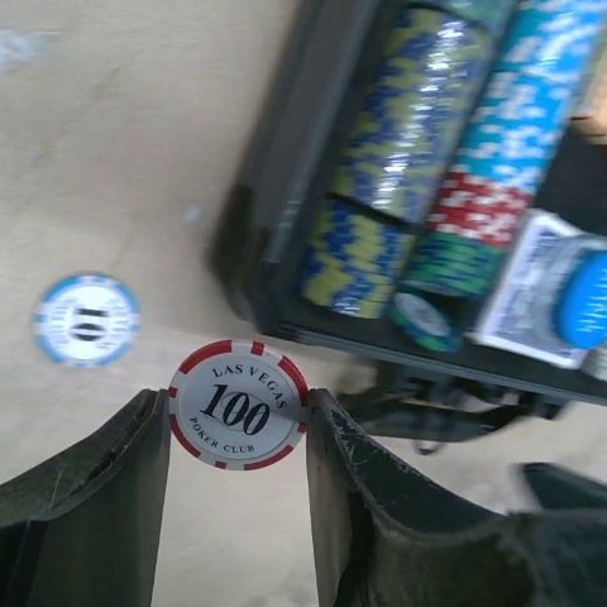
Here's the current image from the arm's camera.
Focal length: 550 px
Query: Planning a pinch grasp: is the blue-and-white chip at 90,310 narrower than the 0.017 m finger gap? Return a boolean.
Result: False
